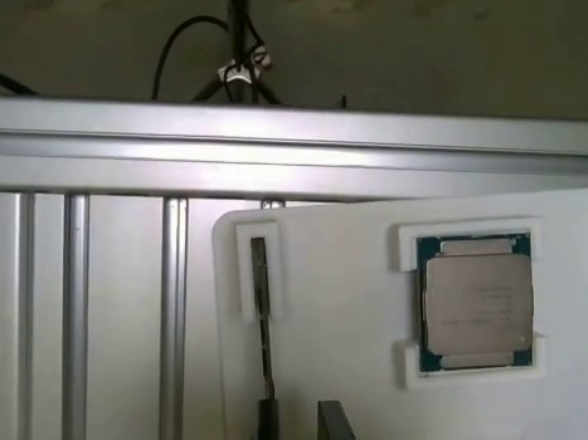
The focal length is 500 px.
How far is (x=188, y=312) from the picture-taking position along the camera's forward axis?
7.86 inches

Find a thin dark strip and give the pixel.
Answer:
(261,302)

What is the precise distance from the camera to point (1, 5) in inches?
38.96

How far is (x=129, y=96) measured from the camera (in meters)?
1.01

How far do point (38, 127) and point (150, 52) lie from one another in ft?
2.98

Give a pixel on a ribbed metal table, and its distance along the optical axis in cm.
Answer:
(14, 326), 19.0 cm

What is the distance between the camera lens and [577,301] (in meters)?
0.21

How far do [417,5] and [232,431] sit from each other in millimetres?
1101

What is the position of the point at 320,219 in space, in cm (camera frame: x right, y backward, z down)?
(1.0, -19.7, 0.0)

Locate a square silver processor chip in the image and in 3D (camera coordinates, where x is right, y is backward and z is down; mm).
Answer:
(475, 302), at (68, -190, 31)

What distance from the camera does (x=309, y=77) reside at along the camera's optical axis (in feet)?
3.49

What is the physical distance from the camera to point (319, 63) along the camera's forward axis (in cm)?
106.8

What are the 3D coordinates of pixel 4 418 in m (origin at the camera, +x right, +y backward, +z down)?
(-0.116, -0.189, 0.080)

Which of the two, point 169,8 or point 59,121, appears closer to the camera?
point 59,121

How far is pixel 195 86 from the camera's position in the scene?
1.03 m

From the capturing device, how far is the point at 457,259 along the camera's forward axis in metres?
0.19

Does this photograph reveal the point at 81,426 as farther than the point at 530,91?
No

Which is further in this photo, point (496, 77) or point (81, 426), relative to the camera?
point (496, 77)

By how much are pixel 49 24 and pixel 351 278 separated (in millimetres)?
1052

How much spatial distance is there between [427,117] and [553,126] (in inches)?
2.16
